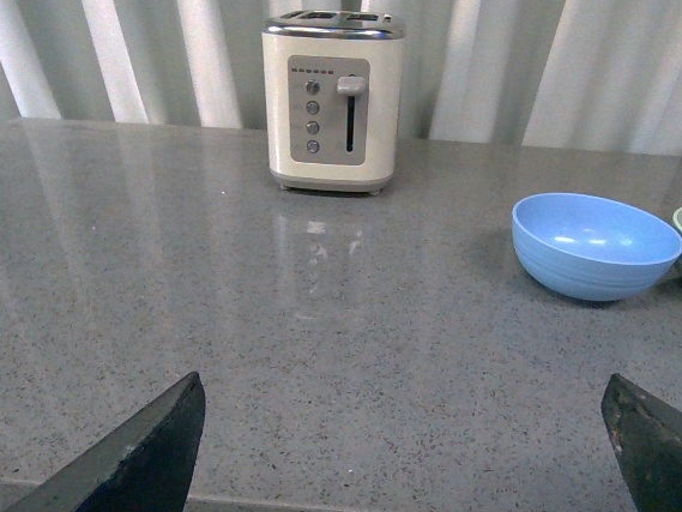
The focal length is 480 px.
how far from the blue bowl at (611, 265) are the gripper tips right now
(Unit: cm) About 31.1 cm.
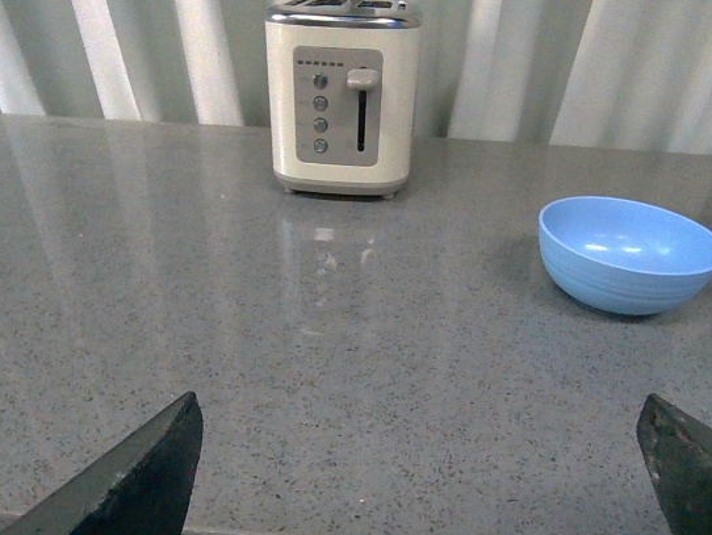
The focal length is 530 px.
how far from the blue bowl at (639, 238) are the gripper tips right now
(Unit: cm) About 42.7 cm.
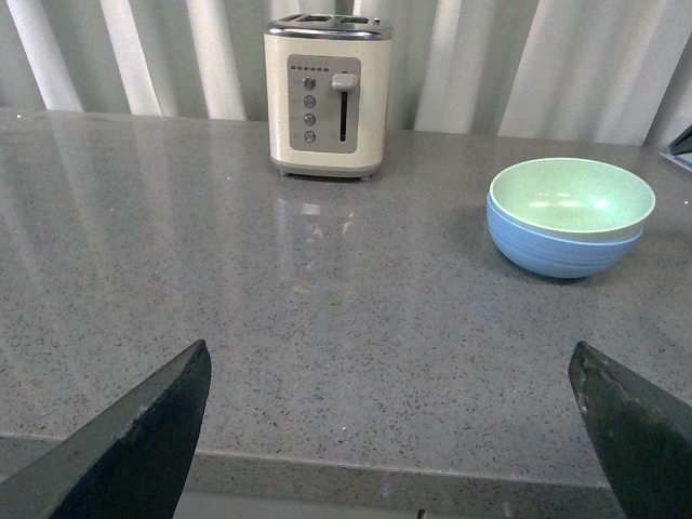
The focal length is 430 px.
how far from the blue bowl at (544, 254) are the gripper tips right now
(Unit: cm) About 31.7 cm.
